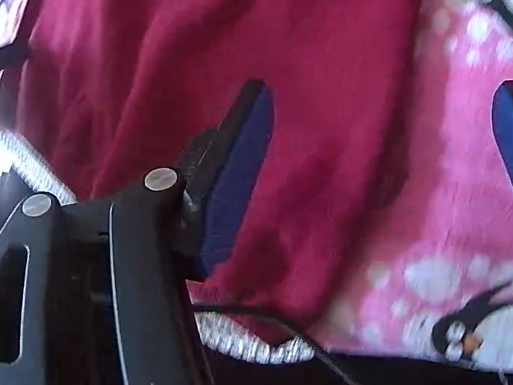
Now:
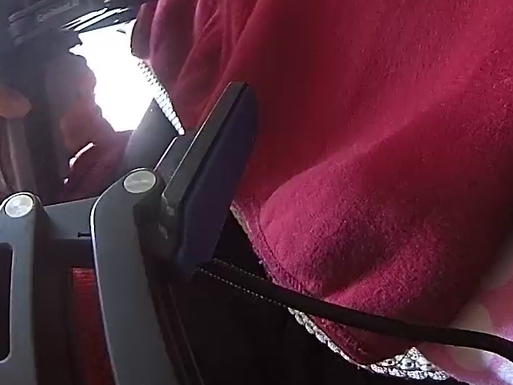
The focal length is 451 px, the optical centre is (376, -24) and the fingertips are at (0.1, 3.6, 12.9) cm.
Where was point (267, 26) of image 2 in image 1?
[141, 112]
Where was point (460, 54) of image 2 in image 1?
[295, 135]
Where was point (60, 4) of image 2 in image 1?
out of view
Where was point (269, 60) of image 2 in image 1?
[146, 139]
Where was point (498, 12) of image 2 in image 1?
[320, 113]
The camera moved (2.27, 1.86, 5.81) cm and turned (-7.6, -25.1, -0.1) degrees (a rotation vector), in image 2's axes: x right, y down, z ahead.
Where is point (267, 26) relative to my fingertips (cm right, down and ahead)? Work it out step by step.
Same point in image 1: (141, 112)
Lens distortion: too large to triangulate
Estimated depth ≈ 18.1 cm
Right of the camera ≈ -4.5 cm
Down from the camera ≈ 2.1 cm
Offset = (right, down, depth) − fingertips = (-4.5, 2.1, 18.1) − (0.1, 3.6, 12.9) = (-4.6, -1.5, 5.2) cm
Would closing now pinch that exact spot? no
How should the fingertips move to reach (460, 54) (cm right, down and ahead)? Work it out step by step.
Same point in image 1: (295, 135)
Lens distortion: too large to triangulate
Estimated depth ≈ 12.1 cm
Right of the camera = (x − centre x) × depth / focal length = (460 − 376) × 12.1 / 451 = 2.3 cm
Down from the camera = (y − centre y) × depth / focal length = (54 − (-24)) × 12.1 / 451 = 2.1 cm
Offset = (right, down, depth) − fingertips = (2.3, 2.1, 12.1) − (0.1, 3.6, 12.9) = (2.2, -1.5, -0.8) cm
Would closing now pinch that exact spot? maybe
